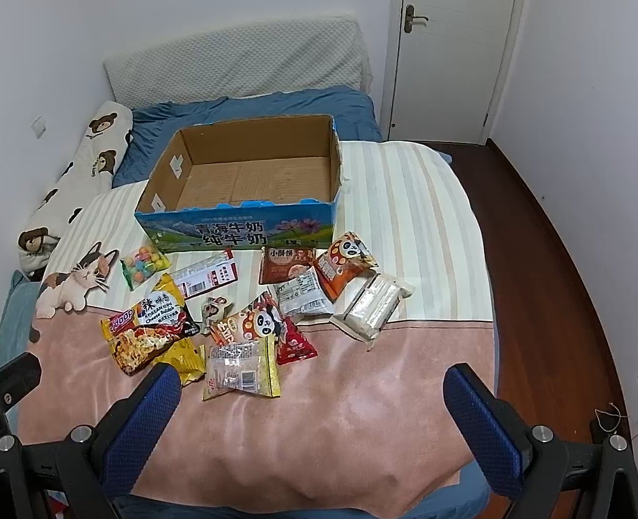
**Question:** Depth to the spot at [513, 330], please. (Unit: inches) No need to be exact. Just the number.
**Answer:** 45

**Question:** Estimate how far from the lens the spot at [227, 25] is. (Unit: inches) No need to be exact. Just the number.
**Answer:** 50

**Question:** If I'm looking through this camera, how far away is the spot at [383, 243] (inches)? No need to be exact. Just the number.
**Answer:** 22

